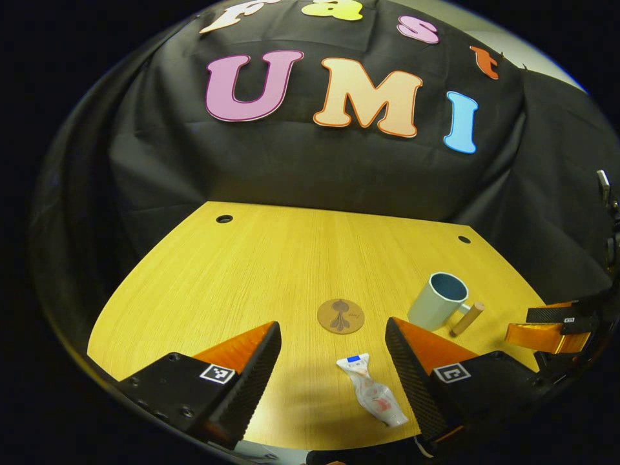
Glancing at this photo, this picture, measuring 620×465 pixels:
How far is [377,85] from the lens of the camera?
0.518 meters

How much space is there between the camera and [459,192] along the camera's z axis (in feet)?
2.348

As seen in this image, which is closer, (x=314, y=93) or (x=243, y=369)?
(x=243, y=369)

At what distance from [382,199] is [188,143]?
0.809 meters

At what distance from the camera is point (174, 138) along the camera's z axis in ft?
1.987

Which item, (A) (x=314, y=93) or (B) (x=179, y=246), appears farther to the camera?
(A) (x=314, y=93)

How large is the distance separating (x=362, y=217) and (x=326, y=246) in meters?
0.298

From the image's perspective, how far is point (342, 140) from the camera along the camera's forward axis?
0.644 metres

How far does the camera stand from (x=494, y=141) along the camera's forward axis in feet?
1.790

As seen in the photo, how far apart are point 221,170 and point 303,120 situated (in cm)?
36.3

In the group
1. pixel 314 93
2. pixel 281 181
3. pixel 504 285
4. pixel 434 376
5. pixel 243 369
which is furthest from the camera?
pixel 281 181

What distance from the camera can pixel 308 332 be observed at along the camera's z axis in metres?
0.261

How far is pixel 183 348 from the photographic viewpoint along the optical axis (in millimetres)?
203

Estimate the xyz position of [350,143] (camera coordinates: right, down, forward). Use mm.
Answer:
(132, -355, 648)

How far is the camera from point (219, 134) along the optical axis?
2.044 feet

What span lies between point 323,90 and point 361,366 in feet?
2.631

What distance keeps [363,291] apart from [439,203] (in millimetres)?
668

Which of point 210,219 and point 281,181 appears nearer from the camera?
point 210,219

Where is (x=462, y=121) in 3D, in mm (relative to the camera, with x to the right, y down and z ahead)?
(584, -516, 540)

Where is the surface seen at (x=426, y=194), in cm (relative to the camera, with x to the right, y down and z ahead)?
(47.3, -18.0, 73.7)

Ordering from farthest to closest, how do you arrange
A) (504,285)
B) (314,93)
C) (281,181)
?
(281,181), (314,93), (504,285)

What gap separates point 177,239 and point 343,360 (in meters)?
0.516

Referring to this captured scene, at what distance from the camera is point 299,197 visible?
0.771 meters
